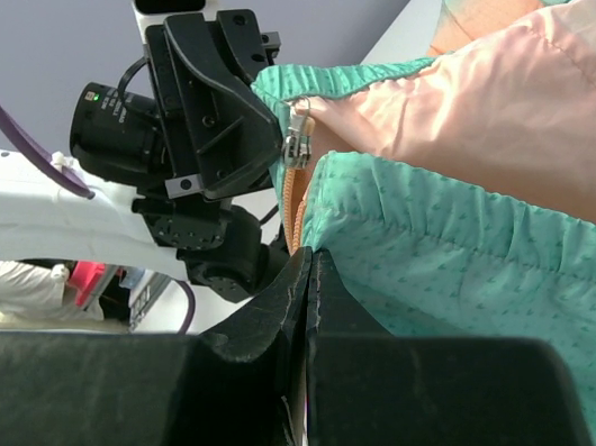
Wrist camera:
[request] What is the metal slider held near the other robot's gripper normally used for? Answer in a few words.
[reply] Opening and closing a zipper
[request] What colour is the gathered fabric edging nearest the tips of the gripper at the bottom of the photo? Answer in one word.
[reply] Green
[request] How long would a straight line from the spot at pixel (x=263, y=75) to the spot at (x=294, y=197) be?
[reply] Approx. 7.0 centimetres
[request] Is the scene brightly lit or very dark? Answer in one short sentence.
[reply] The scene is brightly lit.
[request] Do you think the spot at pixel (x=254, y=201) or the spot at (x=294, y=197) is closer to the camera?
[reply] The spot at (x=294, y=197)
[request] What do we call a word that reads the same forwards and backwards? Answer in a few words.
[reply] A palindrome
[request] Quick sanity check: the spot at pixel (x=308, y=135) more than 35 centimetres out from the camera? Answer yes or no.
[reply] No
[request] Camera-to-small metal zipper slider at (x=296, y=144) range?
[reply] Approx. 17.1 centimetres
